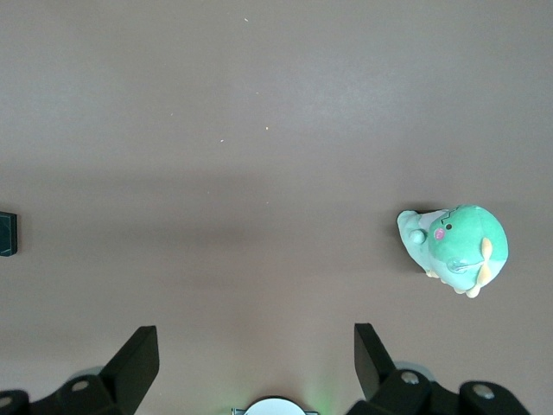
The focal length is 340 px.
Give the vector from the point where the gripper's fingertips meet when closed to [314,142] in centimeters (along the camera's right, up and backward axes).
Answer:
(7.5, 17.7, -42.8)

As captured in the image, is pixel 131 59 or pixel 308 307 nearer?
pixel 131 59

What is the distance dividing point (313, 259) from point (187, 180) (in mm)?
278

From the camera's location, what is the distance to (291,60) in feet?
1.84

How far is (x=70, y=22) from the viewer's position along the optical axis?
555mm

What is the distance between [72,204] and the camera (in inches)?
24.82

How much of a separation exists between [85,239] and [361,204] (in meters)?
0.53

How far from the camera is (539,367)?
2.239 ft

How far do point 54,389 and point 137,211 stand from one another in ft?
1.50

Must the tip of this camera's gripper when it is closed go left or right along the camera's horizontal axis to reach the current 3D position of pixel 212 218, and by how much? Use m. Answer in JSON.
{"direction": "left", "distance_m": 0.113}

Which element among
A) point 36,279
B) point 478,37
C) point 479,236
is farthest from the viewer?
point 36,279

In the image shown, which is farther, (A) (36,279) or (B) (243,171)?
(A) (36,279)

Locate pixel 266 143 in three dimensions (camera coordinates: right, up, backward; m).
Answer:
(-0.022, 0.117, -0.594)

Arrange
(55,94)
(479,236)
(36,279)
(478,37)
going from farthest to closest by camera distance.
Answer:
(36,279) → (55,94) → (478,37) → (479,236)

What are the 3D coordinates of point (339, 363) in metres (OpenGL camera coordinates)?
(0.126, -0.322, -0.693)

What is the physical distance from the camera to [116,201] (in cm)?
62.7

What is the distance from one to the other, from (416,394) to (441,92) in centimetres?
58.2

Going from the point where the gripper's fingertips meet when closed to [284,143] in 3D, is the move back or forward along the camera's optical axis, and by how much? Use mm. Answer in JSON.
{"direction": "forward", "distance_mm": 430}

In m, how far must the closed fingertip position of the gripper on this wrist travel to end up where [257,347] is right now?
0.57

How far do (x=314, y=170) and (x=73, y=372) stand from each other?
26.30 inches

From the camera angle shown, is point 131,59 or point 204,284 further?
point 204,284

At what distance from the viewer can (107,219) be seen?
63.5 centimetres

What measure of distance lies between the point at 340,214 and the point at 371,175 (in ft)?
0.29

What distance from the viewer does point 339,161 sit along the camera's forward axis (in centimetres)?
59.8

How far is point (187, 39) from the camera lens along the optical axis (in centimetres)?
55.7

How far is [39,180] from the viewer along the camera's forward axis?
621 millimetres

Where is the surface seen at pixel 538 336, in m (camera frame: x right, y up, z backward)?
(0.523, -0.257, -0.667)
